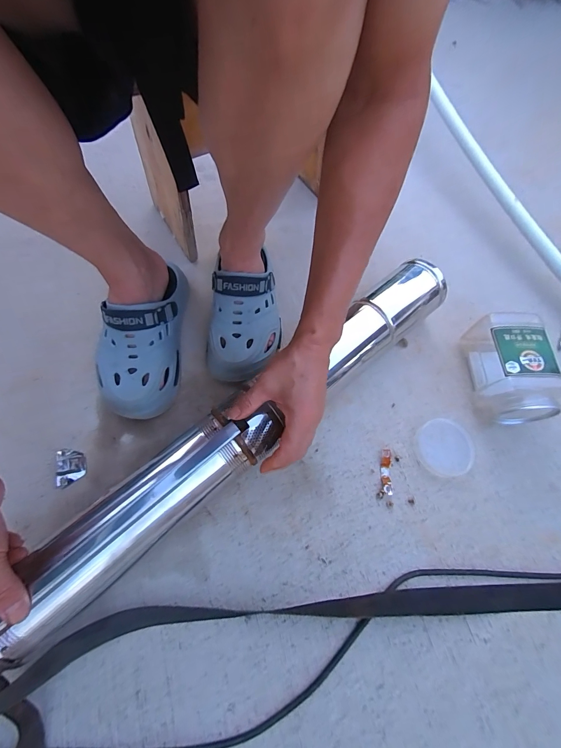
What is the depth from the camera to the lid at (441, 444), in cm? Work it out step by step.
Edge pixels: (415, 449), (474, 449)
True span across the line of sight ~ 8.6 cm
Apparent span = 474 - 415 = 59 px
Focal length ~ 320 px
Depth = focal length * true span / apparent span = 320 * 8.6 / 59 = 46.6 cm
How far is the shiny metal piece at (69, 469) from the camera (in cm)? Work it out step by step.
Edge pixels: (64, 449), (64, 488)
True span across the line of sight ~ 5.2 cm
Apparent span = 488 - 449 = 39 px
Depth = focal length * true span / apparent span = 320 * 5.2 / 39 = 42.7 cm
